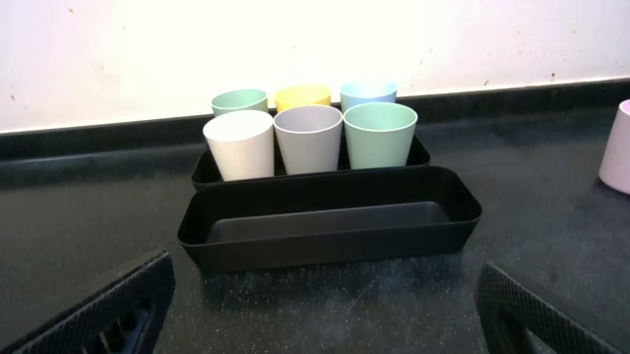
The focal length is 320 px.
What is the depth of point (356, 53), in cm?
45.2
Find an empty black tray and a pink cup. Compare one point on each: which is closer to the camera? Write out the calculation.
Empty black tray: pixel (330, 241), depth: about 26.6 cm
Pink cup: pixel (616, 147), depth: about 33.4 cm
Comparison: 26.6 < 33.4
Closer to the camera: empty black tray
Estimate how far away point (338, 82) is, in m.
0.473
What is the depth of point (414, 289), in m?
0.256
